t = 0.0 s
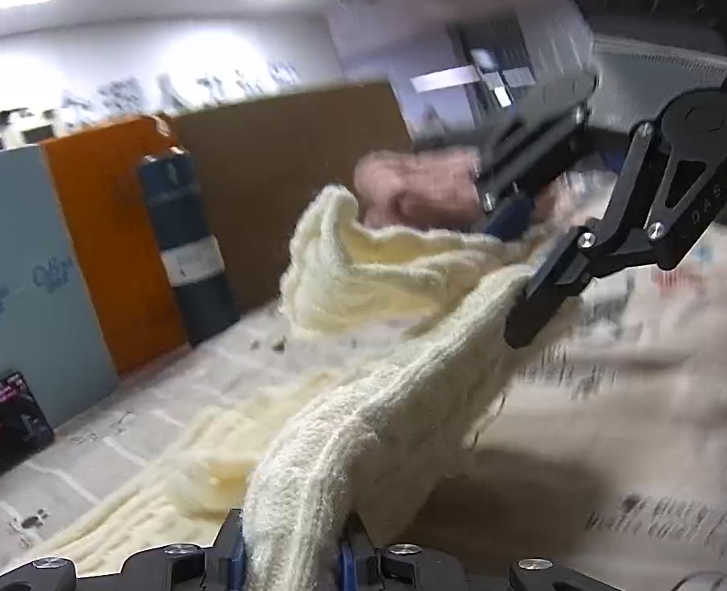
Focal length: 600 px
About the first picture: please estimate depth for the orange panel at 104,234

Approx. 60.7 cm.

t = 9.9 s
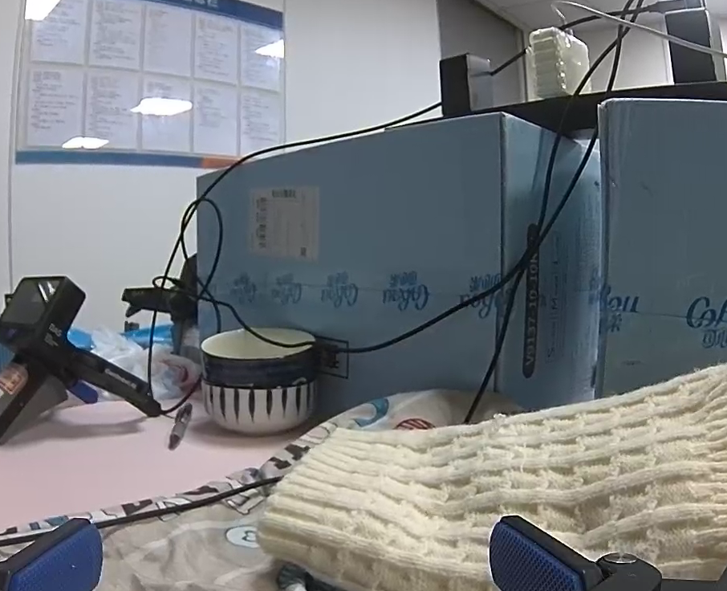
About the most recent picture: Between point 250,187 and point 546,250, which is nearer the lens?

Point 546,250.

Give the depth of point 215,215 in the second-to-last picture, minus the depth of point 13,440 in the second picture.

27.2 cm.

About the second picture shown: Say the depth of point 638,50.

Approx. 351.3 cm.

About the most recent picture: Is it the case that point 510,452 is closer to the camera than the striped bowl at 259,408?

Yes.

